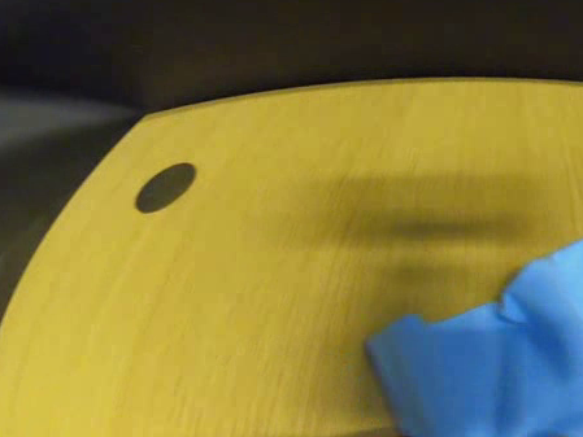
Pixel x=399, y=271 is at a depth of 19 cm.
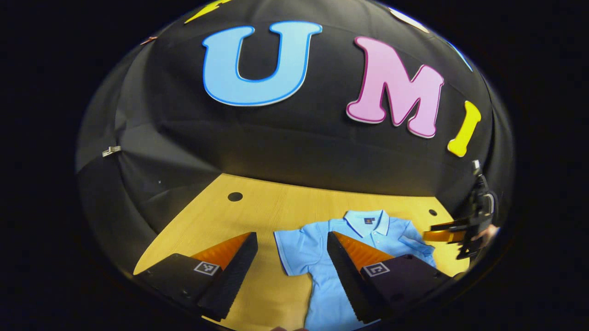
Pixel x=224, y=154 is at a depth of 49 cm.
